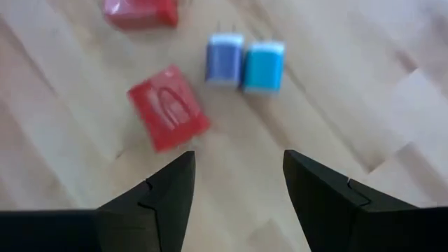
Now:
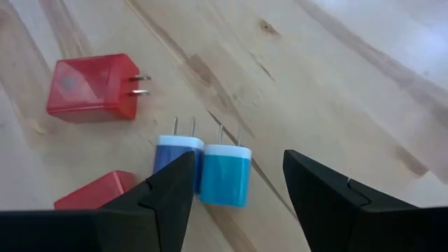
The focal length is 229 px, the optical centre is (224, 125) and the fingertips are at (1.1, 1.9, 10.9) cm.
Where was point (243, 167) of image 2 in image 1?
[278, 63]
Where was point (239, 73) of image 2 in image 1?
out of view
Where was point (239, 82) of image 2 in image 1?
out of view
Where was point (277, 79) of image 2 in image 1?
out of view
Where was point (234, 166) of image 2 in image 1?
[271, 61]
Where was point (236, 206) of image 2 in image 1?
[272, 90]
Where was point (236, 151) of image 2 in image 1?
[273, 48]
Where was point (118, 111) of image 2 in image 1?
[167, 17]
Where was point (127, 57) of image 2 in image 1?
out of view
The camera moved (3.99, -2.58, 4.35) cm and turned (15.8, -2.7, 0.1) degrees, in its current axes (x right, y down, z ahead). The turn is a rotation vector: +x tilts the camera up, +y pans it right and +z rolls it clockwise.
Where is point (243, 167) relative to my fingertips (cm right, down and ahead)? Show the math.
Same point in image 1: (278, 63)
Lens distortion: small
Without the rotation = (278, 63) rotated by (-15.8, 2.7, -0.1) degrees = (287, 127)
Parallax in x = 287 - 243 = 44 px
Pixels from centre = 287 - 224 = 63 px
Depth = (focal length * move right - pixels from centre * move ahead) / parallax = (229 * 3.99 - 63 * 4.35) / 44 = (913.71 - 274.05) / 44 = 639.66 / 44 = 14.5 cm
Right of the camera = (x - centre x) * depth / focal length = (243 - 224) * 14.5 / 229 = 1.2 cm
Down from the camera = (y - centre y) * depth / focal length = (167 - 125) * 14.5 / 229 = 2.7 cm
From the fingertips = (right, down, depth) - fingertips = (1.2, 2.7, 14.5) - (1.1, 1.9, 10.9) = (0.1, 0.8, 3.6) cm
Between the fingers? no
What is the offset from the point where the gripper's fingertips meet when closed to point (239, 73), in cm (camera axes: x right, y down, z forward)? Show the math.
Same point in image 1: out of view, so can't triangulate
Depth ≈ 18.4 cm
Right of the camera = (x - centre x) * depth / focal length = (239 - 224) * 18.4 / 229 = 1.2 cm
Down from the camera = (y - centre y) * depth / focal length = (73 - 125) * 18.4 / 229 = -4.2 cm
From the fingertips = (right, down, depth) - fingertips = (1.2, -4.2, 18.4) - (1.1, 1.9, 10.9) = (0.1, -6.1, 7.5) cm
Between the fingers? no
